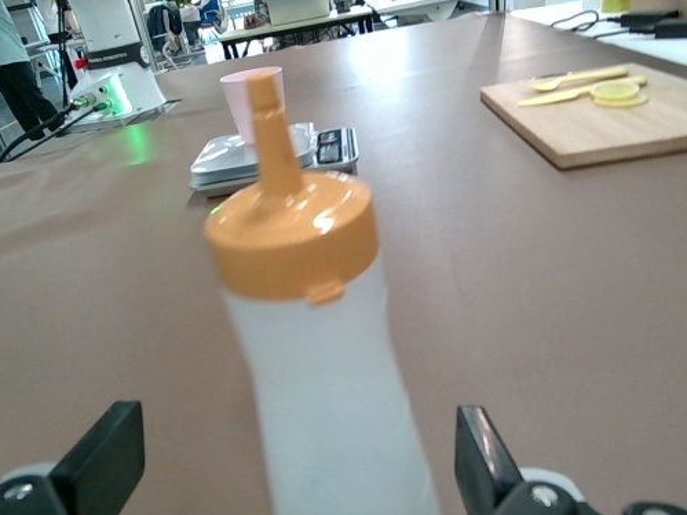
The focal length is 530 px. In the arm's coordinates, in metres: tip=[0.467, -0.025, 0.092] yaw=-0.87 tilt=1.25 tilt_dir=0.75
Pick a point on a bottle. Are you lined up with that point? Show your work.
Bottle: pixel (295, 240)
Spot straight below the gripper: (304, 415)
Error right in the image ≈ 0.010 m
Error up in the image ≈ 0.005 m
Image right, in the arm's axes = (cos(yaw), sin(yaw)) = (cos(-0.87), sin(-0.87)) = (0.645, -0.764)
Image up, in the arm's axes = (-sin(yaw), cos(yaw)) = (0.764, 0.645)
Move = error right × image right + error up × image up = 0.010 × (0.645, -0.764) + 0.005 × (0.764, 0.645) = (0.010, -0.004) m
New position = tip + move = (0.467, -0.025) + (0.010, -0.004) = (0.477, -0.029) m
Length of the move = √(0.010² + (-0.004)²) = 0.011 m
Lined up (within 0.02 m)? 0.011 < 0.02, so yes
